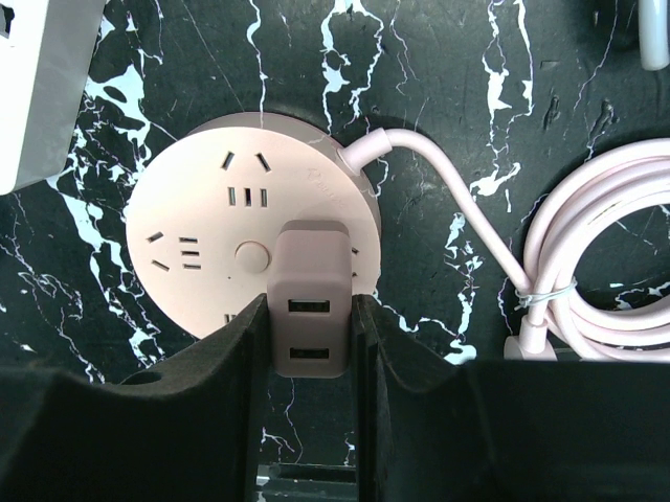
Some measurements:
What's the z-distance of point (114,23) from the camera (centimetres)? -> 16.1 cm from the camera.
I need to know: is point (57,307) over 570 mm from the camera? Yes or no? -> no
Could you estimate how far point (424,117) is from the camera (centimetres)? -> Looks like 17.0 cm.
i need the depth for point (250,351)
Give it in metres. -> About 0.105 m.
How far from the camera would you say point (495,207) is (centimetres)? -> It's roughly 18.6 cm from the lens.
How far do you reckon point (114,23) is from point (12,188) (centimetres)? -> About 7.8 cm.
